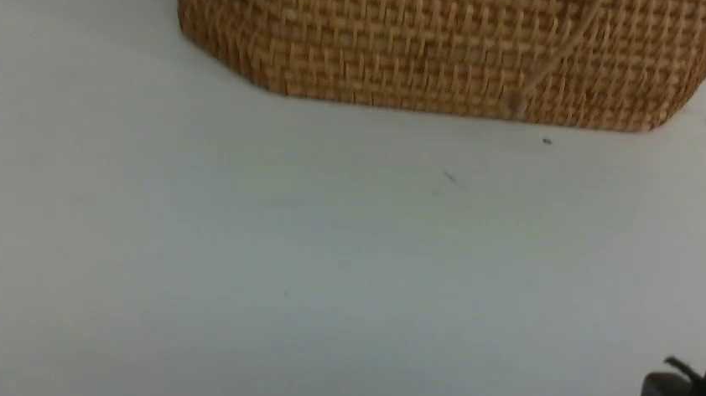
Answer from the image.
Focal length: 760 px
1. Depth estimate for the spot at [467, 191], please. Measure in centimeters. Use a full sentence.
The spot at [467, 191] sits 32.5 centimeters from the camera.
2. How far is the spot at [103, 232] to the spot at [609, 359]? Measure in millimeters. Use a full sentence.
The vector from the spot at [103, 232] to the spot at [609, 359] has a length of 184 millimeters.
